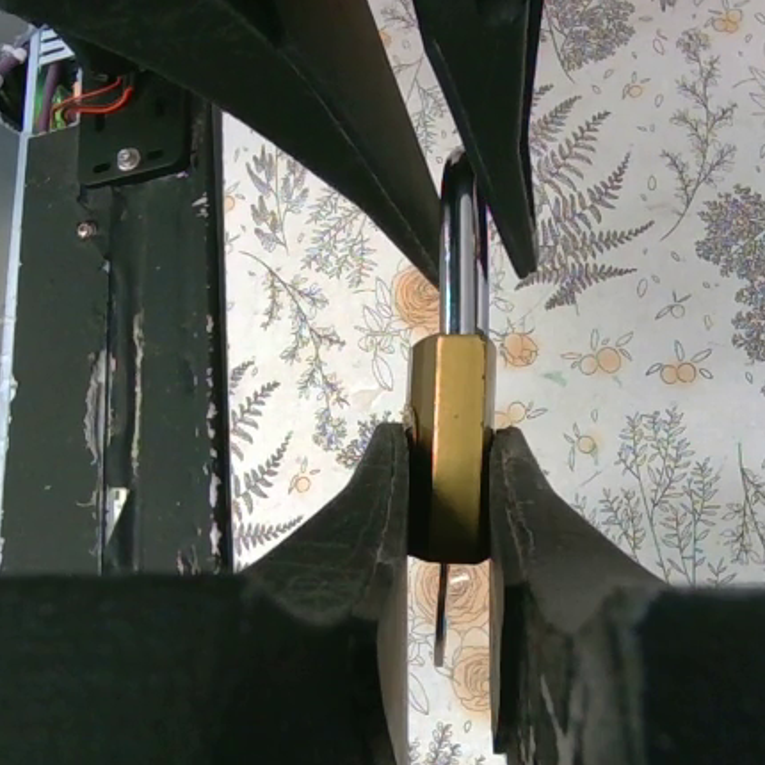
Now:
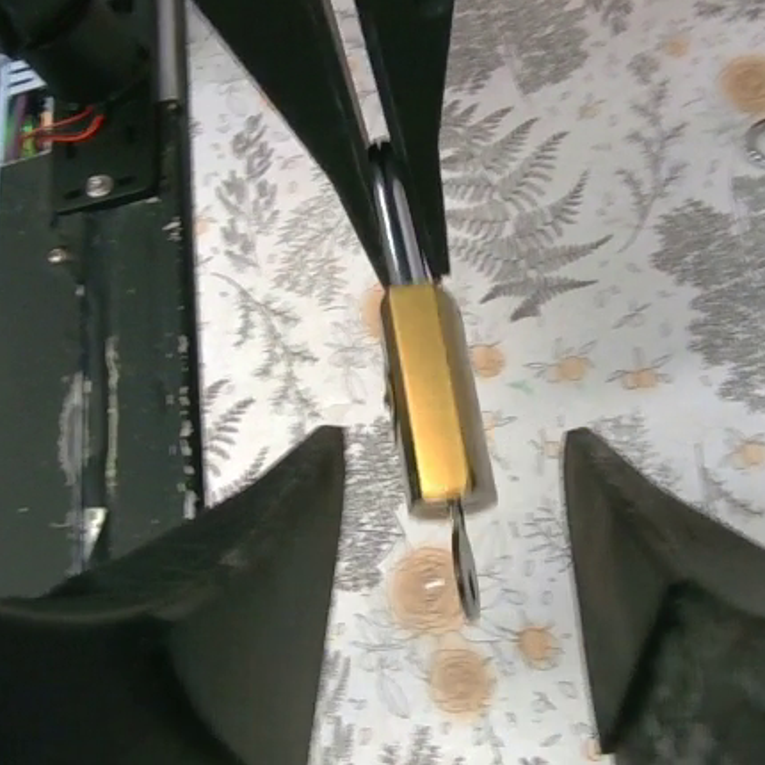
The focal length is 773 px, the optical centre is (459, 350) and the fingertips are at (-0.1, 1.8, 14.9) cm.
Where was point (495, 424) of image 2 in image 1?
[526, 416]
